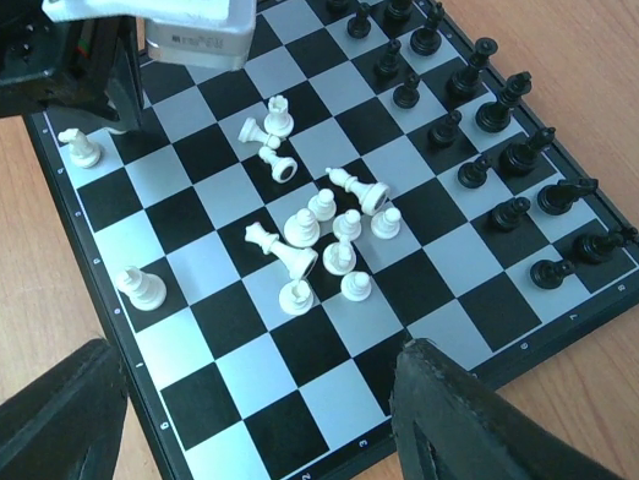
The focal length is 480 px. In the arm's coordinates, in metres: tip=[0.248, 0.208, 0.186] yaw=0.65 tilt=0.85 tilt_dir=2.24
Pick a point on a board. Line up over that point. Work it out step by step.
Board: pixel (255, 397)
Going straight down, the gripper lands at: (264, 386)
Error right in the picture ≈ -0.004 m
Error up in the picture ≈ -0.006 m
Picture right, in the arm's axes = (cos(yaw), sin(yaw)) = (cos(0.65), sin(0.65)) = (0.796, 0.605)
Picture up, in the arm's axes = (-sin(yaw), cos(yaw)) = (-0.605, 0.796)
Move = error right · picture right + error up · picture up = -0.004 · (0.796, 0.605) + (-0.006) · (-0.605, 0.796) = (0.000, -0.007) m
Target = tip + move = (0.248, 0.208) + (0.000, -0.007) = (0.248, 0.201) m
Distance to move = √(0.000² + (-0.007)²) = 0.007 m
Lined up before moving (within 0.02 m)? 0.007 < 0.02, so yes
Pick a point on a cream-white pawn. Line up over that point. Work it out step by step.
Cream-white pawn: pixel (83, 152)
Going straight down, the gripper lands at: (264, 386)
Error right in the picture ≈ -0.107 m
Error up in the picture ≈ 0.127 m
Picture right, in the arm's axes = (cos(yaw), sin(yaw)) = (cos(0.65), sin(0.65)) = (0.796, 0.605)
Picture up, in the arm's axes = (-sin(yaw), cos(yaw)) = (-0.605, 0.796)
Move = error right · picture right + error up · picture up = -0.107 · (0.796, 0.605) + 0.127 · (-0.605, 0.796) = (-0.162, 0.036) m
Target = tip + move = (0.248, 0.208) + (-0.162, 0.036) = (0.086, 0.244) m
Distance to move = √((-0.162)² + 0.036²) = 0.166 m
Lined up before moving (within 0.02 m)? 0.166 ≥ 0.02, so no
